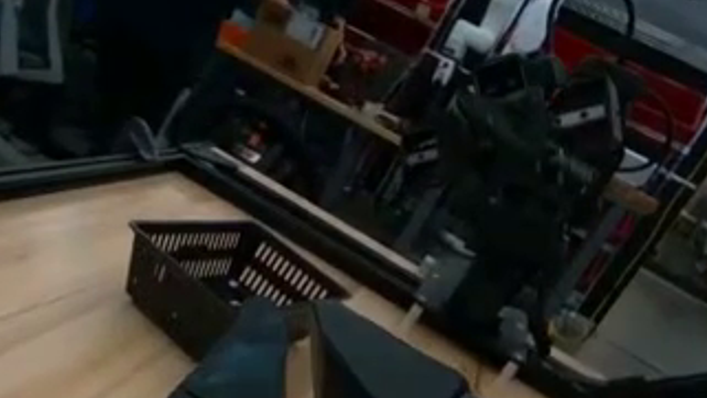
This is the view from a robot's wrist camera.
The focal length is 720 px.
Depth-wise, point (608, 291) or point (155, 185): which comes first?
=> point (155, 185)
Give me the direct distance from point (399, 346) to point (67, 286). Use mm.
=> 422
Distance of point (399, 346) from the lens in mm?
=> 88
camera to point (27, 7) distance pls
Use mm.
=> 2730
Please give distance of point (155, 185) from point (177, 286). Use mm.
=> 292
